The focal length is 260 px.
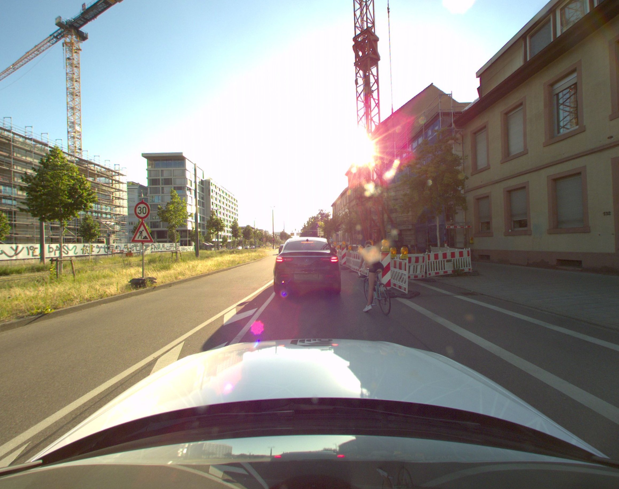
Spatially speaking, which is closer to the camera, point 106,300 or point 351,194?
point 106,300

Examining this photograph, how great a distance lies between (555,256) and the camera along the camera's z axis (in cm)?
1039

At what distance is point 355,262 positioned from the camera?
1322 centimetres

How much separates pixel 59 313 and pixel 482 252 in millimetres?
17512

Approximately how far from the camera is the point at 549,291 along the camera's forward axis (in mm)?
7130

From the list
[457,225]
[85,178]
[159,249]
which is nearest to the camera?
[85,178]

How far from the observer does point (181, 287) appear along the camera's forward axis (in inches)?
366

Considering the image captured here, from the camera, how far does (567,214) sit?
396 inches

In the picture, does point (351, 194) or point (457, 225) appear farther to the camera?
point (351, 194)

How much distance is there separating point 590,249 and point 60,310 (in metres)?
15.7

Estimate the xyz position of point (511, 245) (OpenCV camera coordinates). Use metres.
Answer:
(9.69, 0.04, 12.49)

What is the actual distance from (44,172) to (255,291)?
9821 millimetres

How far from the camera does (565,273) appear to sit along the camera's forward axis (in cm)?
942

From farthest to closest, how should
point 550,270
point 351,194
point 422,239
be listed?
1. point 351,194
2. point 422,239
3. point 550,270

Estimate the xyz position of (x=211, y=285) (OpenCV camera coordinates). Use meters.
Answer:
(-3.58, 1.48, 9.36)

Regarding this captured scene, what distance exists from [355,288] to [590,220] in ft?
28.0

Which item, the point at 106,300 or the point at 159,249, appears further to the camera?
the point at 159,249

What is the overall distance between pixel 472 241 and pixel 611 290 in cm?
862

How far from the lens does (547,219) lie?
10.7 meters

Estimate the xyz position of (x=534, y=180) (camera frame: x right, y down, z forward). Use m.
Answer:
(9.66, -2.73, 11.17)

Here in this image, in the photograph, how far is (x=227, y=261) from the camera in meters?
19.3

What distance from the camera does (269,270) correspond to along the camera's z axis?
47.6ft

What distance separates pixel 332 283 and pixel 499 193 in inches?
444
